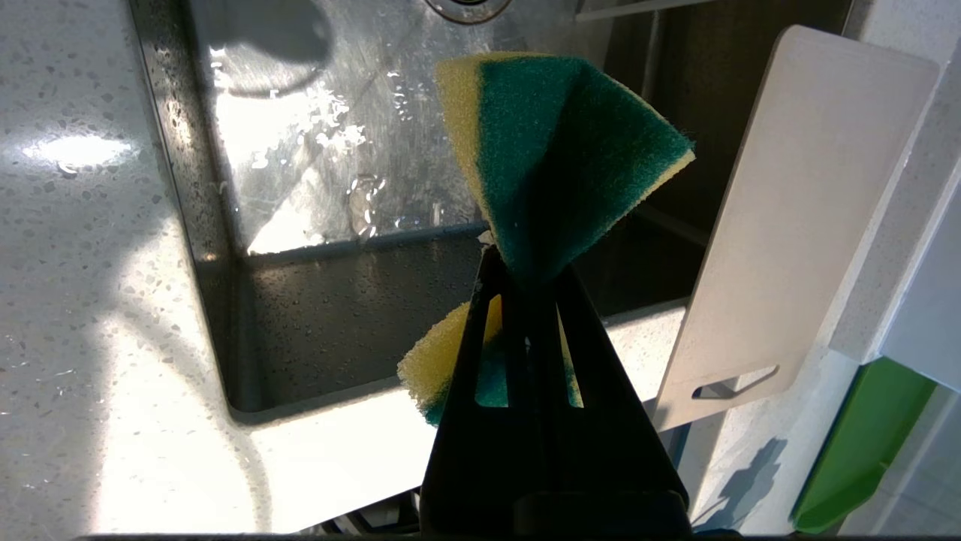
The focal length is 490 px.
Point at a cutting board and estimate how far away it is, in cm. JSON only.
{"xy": [845, 89], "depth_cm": 41.1}
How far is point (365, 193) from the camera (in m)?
0.48
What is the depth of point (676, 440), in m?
0.65
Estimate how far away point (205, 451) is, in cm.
27.3
